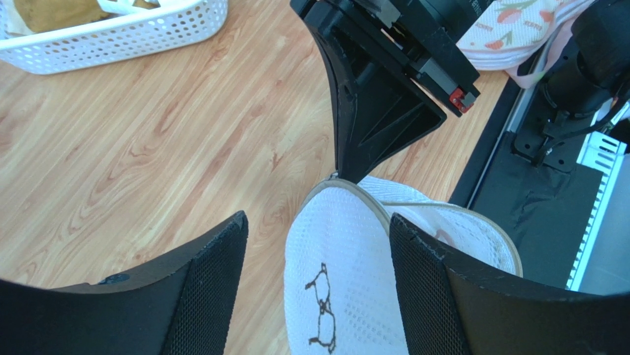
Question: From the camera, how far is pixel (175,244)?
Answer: The range from the camera to pixel (175,244) is 37.1 centimeters.

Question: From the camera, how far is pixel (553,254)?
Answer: The range from the camera to pixel (553,254) is 34.4 centimeters.

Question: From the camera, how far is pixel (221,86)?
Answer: The range from the camera to pixel (221,86) is 43.1 centimeters.

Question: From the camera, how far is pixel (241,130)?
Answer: The range from the camera to pixel (241,130) is 41.0 centimeters.

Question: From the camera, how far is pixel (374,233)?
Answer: The range from the camera to pixel (374,233) is 18.6 centimeters.

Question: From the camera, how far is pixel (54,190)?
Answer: The range from the camera to pixel (54,190) is 39.8 centimeters.

